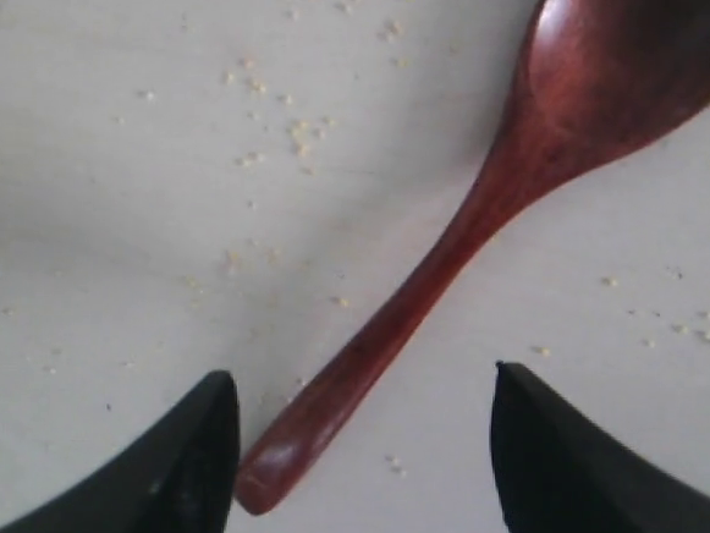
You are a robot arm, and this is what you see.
Work out how far point <59, 133> is from point <669, 137>. Measure in cm.
=> From point <59, 133> to point <669, 137> it is 14.8cm.
Work out how far point <104, 360> is from point <518, 445>. Measure in cm.
=> From point <104, 360> to point <518, 445> it is 12.0cm.
Work out how far point <98, 241> is from point <537, 327>. Measure in cm.
=> From point <98, 241> to point <537, 327> it is 11.6cm.
